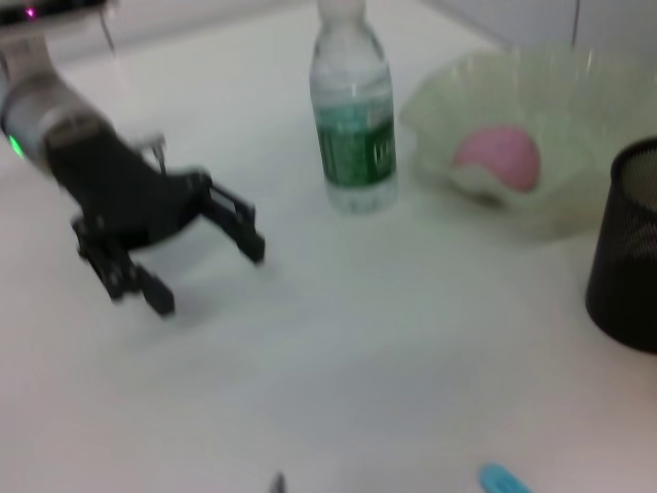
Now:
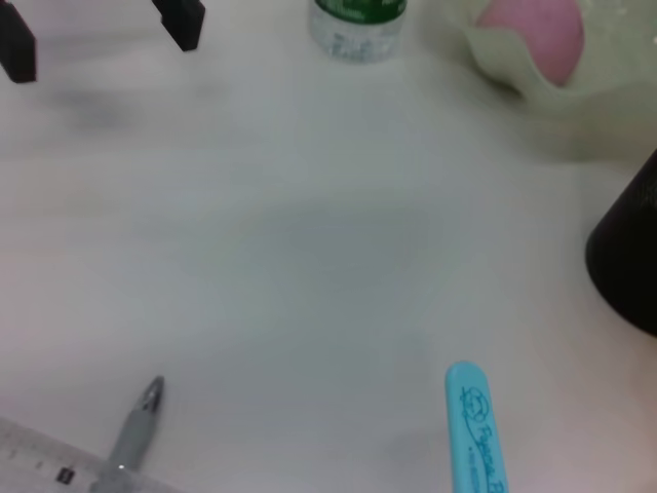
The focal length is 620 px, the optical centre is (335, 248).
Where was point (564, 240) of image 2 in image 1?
[565, 306]
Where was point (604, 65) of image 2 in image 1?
[564, 163]
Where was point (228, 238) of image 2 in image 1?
[306, 367]
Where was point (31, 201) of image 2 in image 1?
[160, 376]
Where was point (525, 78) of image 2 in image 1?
[497, 193]
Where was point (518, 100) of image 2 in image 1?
[499, 207]
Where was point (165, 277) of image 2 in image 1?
[267, 407]
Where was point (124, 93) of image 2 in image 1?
[208, 281]
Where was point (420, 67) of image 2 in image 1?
[420, 203]
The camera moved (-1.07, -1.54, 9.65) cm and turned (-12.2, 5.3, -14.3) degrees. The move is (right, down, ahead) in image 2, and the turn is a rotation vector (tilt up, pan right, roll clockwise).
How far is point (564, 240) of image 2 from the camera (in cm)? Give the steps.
In image 1: (565, 306)
Lens distortion: small
Without the rotation = (565, 306) rotated by (12.2, -5.3, 14.3) degrees = (497, 221)
Disparity in x = 497 − 564 = -67 px
Pixels from centre = 497 − 335 = 162 px
Depth = (focal length × move right − pixels from centre × move ahead) ÷ disparity = (620 × (-1.07) − 162 × 9.65) ÷ (-67) = (-663.4 − 1563.3) ÷ (-67) = -2226.7 ÷ (-67) = 33.2 cm
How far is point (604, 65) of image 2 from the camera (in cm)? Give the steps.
In image 1: (564, 163)
Lens distortion: small
Without the rotation = (564, 163) rotated by (12.2, -5.3, 14.3) degrees = (540, 83)
Disparity in x = 540 − 604 = -64 px
Pixels from centre = 540 − 335 = 205 px
Depth = (focal length × move right − pixels from centre × move ahead) ÷ disparity = (620 × (-1.07) − 205 × 9.65) ÷ (-64) = (-663.4 − 1978.25) ÷ (-64) = -2641.65 ÷ (-64) = 41.3 cm
